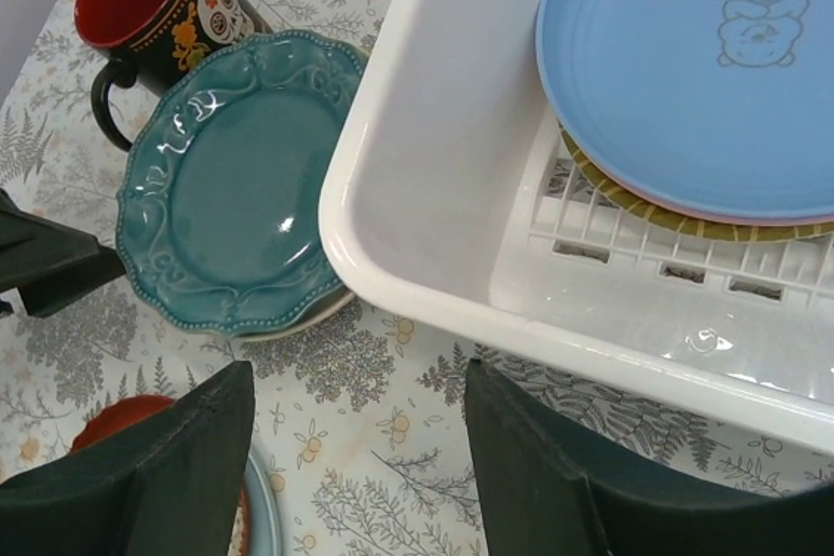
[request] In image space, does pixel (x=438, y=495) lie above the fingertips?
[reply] No.
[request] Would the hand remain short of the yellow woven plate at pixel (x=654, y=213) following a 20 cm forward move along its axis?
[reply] No.
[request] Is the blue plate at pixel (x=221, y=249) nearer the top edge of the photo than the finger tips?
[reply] Yes.
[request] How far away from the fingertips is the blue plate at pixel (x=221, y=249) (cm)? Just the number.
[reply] 24.8
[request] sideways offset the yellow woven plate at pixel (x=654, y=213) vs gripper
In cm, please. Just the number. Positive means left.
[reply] -13.5
